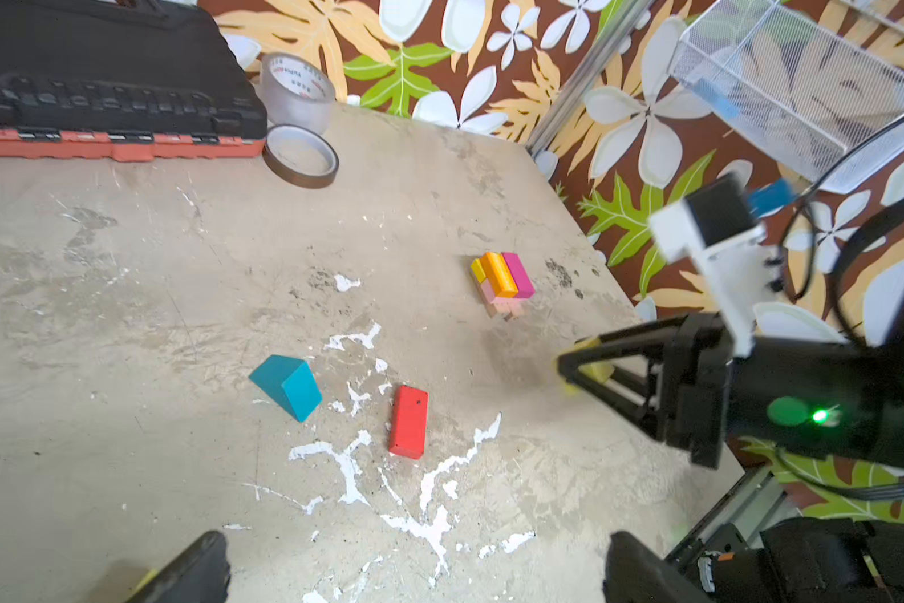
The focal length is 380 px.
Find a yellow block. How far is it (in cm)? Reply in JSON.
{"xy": [496, 269], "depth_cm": 48.4}
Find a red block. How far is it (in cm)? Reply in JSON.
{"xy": [409, 412], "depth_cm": 35.7}
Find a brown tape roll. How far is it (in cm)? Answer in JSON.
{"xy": [299, 155], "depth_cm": 48.9}
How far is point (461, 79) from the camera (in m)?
0.696
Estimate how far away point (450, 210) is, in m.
0.588
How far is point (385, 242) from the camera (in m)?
0.483
